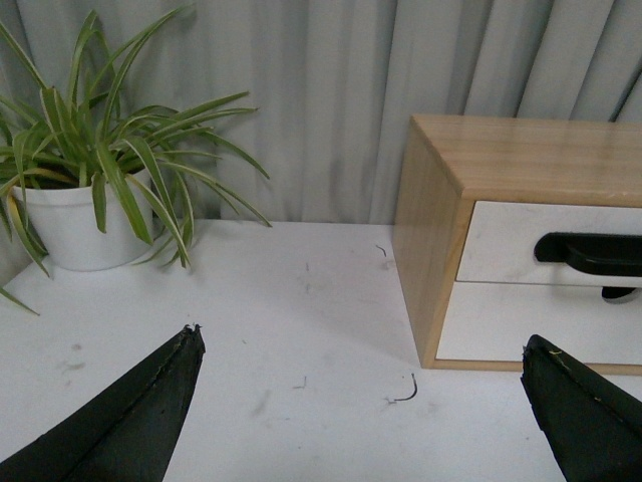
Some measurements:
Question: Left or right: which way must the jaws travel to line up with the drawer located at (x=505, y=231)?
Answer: right

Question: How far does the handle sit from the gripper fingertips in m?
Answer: 0.323

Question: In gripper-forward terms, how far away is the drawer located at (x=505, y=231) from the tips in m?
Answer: 0.220

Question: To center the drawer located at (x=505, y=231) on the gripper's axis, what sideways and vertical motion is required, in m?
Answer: right by 0.147, down by 0.087

